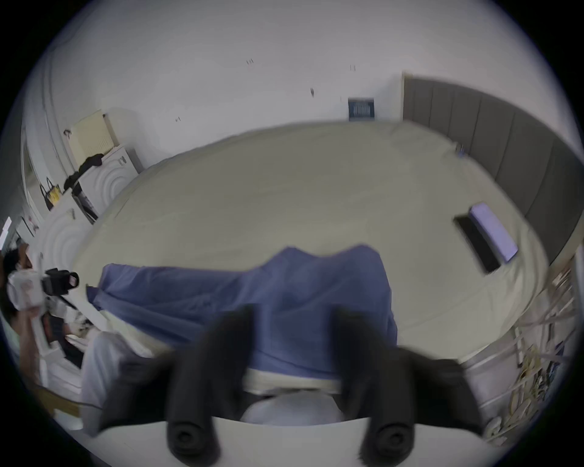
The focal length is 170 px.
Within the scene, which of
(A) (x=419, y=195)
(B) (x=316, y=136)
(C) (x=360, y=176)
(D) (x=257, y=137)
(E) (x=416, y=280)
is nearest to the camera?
(E) (x=416, y=280)

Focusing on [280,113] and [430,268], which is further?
[280,113]

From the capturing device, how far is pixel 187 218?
416mm

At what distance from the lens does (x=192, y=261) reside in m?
0.311

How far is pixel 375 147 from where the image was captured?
0.569m

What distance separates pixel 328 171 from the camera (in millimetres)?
474

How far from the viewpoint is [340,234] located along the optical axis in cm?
31.4

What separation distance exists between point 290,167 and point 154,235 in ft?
1.503

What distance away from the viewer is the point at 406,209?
33.1cm

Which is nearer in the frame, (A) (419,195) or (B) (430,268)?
(B) (430,268)

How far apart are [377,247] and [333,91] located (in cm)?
102.8

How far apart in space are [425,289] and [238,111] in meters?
1.248

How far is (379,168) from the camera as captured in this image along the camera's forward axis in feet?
1.495

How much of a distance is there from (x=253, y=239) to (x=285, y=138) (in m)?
0.640

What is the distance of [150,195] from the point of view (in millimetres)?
609

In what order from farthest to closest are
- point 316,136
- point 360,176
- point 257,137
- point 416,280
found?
1. point 257,137
2. point 316,136
3. point 360,176
4. point 416,280

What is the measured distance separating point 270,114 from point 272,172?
707 mm

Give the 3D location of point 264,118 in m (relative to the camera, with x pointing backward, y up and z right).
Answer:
(-0.944, 0.742, -0.179)

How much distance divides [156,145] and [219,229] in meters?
1.357

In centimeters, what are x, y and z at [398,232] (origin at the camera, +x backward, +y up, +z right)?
(-29.6, 0.4, 20.8)

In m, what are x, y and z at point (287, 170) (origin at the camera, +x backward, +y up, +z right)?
(-0.508, 0.194, -0.013)

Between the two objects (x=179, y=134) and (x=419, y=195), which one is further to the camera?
(x=179, y=134)

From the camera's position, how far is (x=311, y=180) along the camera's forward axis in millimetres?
450
